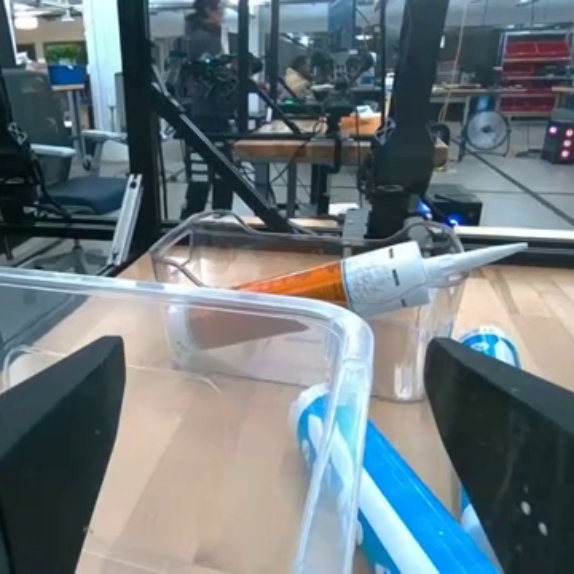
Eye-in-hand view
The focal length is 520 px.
> How far should you strafe to line up with the blue tube seen at 415,541?
8.0 cm to the right
> What's the remaining forward stroke to the blue tube seen at 415,541?
roughly 8.8 cm
